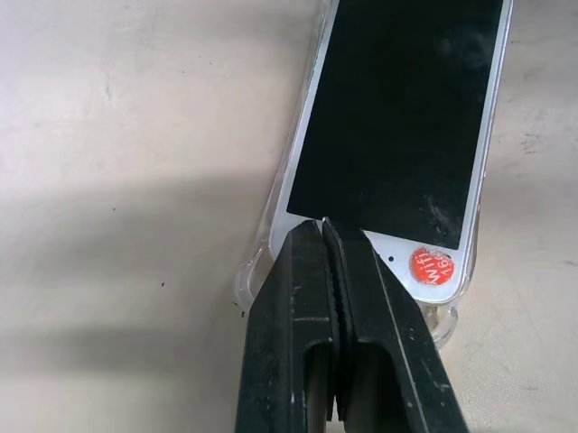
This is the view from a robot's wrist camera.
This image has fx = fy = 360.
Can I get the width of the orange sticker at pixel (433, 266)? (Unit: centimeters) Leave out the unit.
1.1
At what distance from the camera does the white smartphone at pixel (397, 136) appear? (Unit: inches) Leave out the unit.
4.1
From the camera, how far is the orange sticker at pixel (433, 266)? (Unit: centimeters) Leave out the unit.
9.5
